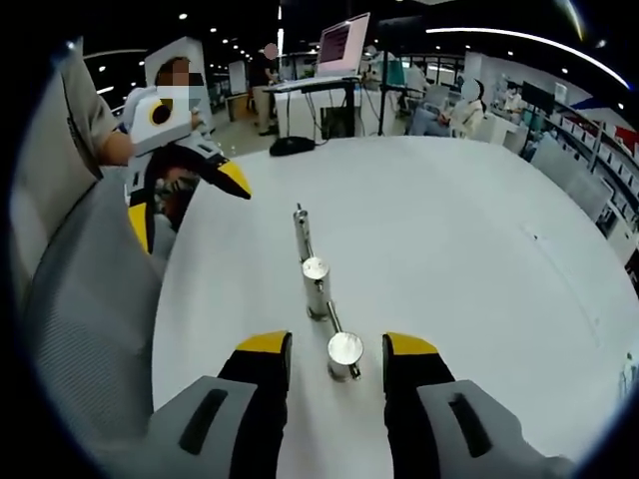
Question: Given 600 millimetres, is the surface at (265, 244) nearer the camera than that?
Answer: yes

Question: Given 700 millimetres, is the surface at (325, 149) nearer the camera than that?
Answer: yes

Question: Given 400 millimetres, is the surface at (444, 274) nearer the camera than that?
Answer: yes

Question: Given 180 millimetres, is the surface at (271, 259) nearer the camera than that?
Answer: no

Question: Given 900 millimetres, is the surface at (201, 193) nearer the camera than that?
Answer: yes

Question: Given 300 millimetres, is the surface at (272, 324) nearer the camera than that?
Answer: yes

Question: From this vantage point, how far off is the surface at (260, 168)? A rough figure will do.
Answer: The camera sees the surface at (260, 168) at a depth of 419 millimetres.

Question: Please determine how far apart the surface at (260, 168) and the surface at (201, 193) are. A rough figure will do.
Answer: Straight-line distance, the surface at (260, 168) to the surface at (201, 193): 138 millimetres.

